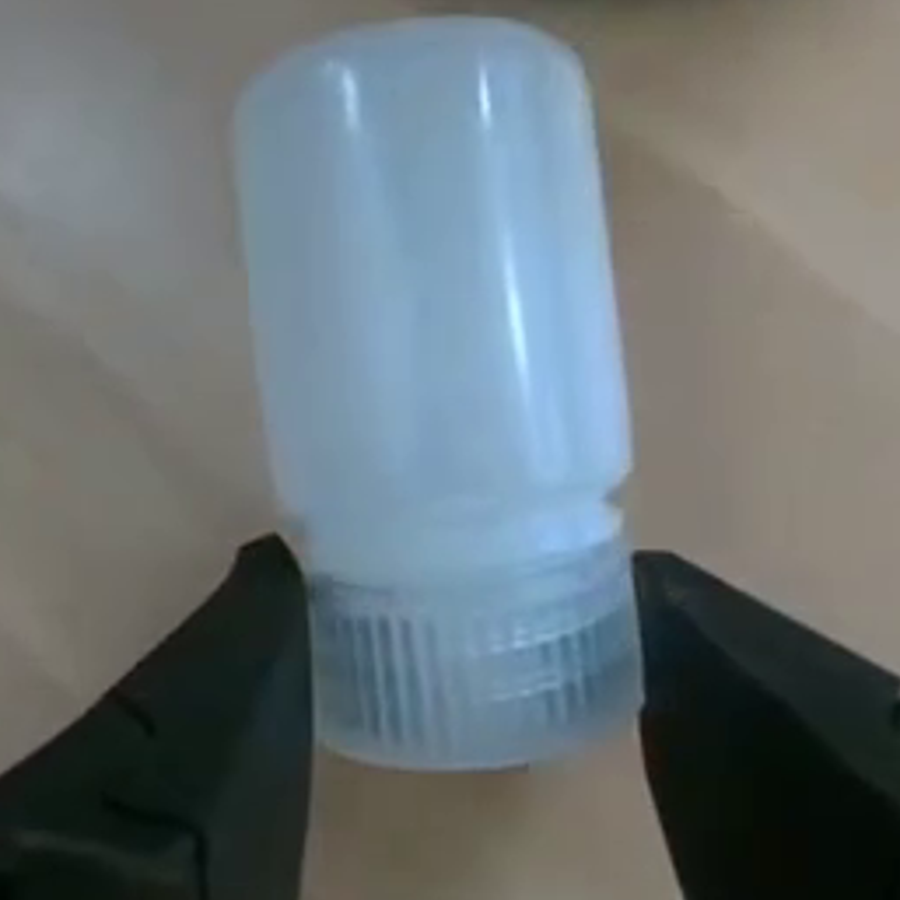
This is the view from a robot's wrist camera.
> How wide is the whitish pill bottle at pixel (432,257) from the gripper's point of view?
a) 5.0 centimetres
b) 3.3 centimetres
b)
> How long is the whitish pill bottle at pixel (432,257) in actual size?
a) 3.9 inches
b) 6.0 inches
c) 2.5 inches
c)
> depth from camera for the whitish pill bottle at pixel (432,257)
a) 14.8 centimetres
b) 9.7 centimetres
b)
